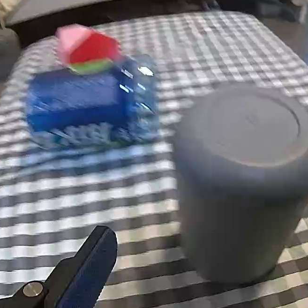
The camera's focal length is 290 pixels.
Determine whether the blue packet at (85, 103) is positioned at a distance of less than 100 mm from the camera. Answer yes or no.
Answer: No.
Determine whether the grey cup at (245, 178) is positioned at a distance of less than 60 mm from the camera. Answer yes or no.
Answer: No.
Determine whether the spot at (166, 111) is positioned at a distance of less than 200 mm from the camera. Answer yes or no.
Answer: No.
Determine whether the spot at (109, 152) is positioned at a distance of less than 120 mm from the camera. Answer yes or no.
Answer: No.
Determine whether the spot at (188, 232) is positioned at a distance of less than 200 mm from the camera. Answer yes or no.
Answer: Yes.
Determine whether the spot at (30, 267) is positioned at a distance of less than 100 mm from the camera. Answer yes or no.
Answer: No.
